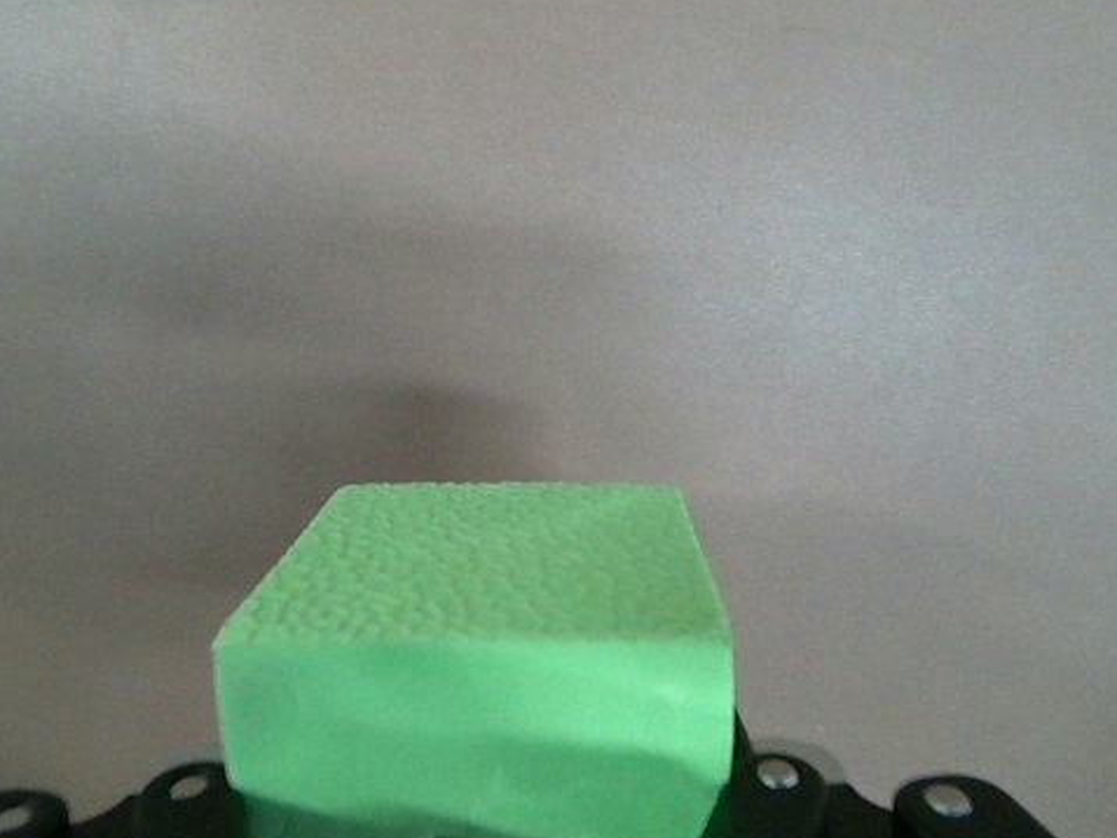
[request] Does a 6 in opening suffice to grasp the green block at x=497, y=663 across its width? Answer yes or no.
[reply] Yes.
